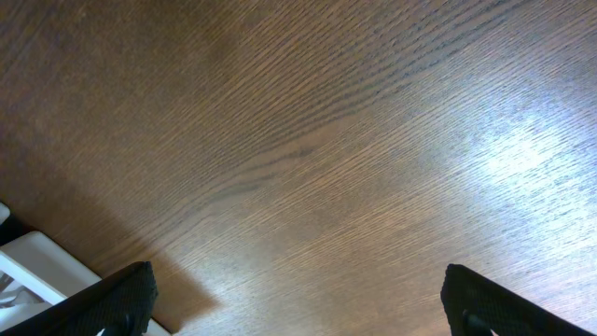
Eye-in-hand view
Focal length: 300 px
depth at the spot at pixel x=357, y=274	27.2 cm
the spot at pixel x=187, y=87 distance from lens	20.1 cm
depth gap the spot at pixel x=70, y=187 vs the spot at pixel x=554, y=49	7.7 cm
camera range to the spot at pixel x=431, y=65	18.3 cm
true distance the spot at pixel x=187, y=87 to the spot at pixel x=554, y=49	22.5 cm
